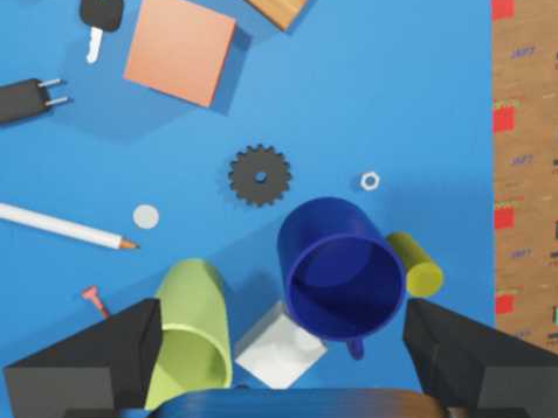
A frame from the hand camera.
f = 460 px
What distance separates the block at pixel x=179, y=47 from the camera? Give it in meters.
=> 0.273 m
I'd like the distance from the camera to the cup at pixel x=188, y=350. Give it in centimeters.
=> 33.8 cm
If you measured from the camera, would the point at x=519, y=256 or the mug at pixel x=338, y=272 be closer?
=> the mug at pixel x=338, y=272
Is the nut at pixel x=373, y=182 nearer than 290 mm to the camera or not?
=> no
